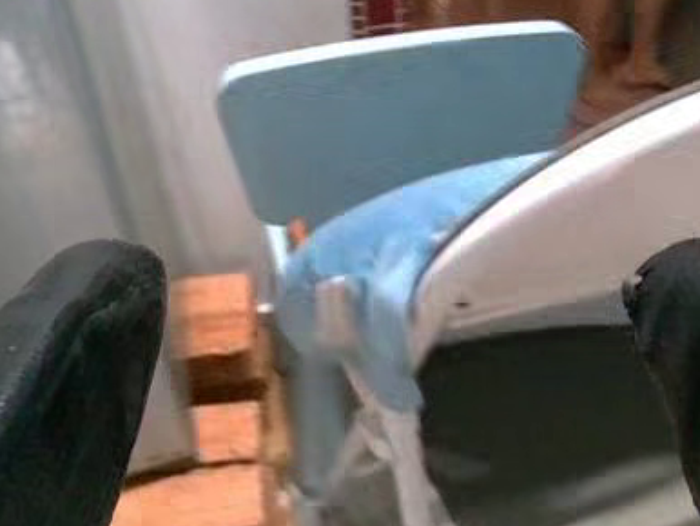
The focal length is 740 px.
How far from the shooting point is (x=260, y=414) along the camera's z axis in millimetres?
912

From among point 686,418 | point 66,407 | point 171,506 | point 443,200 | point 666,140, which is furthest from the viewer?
point 171,506

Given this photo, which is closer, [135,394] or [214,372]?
[135,394]

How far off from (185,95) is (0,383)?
101.1cm

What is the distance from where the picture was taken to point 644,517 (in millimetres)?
523

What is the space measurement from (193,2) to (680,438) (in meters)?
0.97

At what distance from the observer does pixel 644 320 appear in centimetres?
10.0

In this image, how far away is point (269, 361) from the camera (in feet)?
3.59

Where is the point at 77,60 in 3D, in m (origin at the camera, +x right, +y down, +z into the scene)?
(-0.220, -0.163, 0.580)

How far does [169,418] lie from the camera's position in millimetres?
811

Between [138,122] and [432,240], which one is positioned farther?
[138,122]

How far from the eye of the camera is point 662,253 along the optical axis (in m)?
0.10

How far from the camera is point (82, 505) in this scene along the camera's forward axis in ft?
0.25

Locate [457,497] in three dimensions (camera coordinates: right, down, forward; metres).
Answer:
(0.077, 0.169, 0.531)

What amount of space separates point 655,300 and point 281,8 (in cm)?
95.7

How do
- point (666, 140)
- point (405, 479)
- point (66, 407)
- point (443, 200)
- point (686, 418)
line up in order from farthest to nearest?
point (405, 479) → point (443, 200) → point (666, 140) → point (686, 418) → point (66, 407)

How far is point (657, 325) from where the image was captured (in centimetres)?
9.6

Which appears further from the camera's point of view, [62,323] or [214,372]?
[214,372]

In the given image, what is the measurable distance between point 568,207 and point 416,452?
0.24m

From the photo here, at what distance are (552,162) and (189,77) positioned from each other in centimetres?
78.3

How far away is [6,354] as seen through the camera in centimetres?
6.8

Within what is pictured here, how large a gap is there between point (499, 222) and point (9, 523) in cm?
28.7

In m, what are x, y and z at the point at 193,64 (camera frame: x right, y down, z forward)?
(-0.218, -0.275, 1.002)
